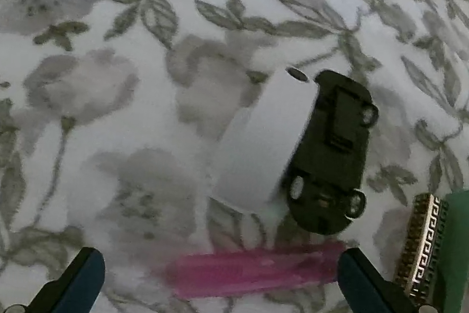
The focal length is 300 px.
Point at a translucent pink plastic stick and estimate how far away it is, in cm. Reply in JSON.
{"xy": [259, 271], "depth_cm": 12.3}
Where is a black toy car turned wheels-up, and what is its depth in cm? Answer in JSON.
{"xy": [336, 151], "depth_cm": 12.1}
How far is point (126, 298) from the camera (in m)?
0.12
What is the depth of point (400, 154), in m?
0.15
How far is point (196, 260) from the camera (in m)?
0.12
